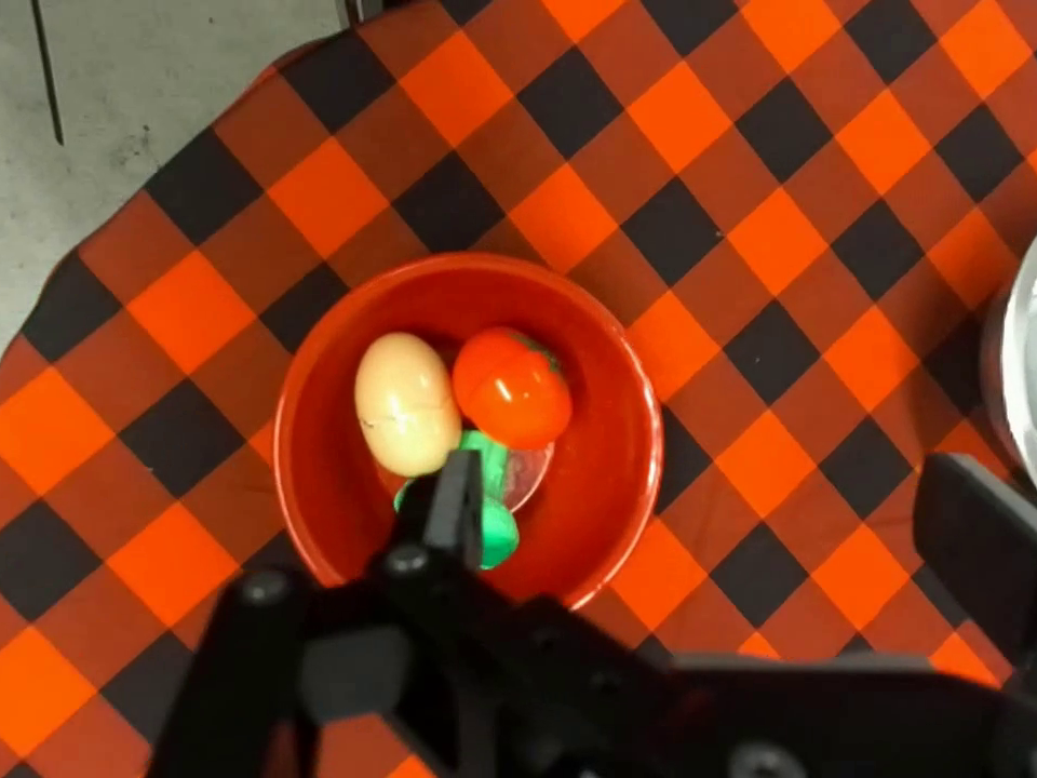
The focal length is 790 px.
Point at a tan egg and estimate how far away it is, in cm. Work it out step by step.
Position in the image: (406, 406)
Edges: (357, 417), (450, 391)
Size in pixels = sqrt((450 - 357)^2 + (417 - 391)^2) = 97 px
True size ≈ 4.2 cm
Distance from the camera = focal length * true size / size in pixels = 790 * 4.2 / 97 = 34.2 cm
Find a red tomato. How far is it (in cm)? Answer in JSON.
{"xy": [513, 387], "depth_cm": 33.5}
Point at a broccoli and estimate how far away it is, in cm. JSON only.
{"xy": [500, 534], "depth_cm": 34.4}
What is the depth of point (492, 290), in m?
0.350
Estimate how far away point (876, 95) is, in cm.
41.8
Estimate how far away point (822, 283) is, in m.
0.415
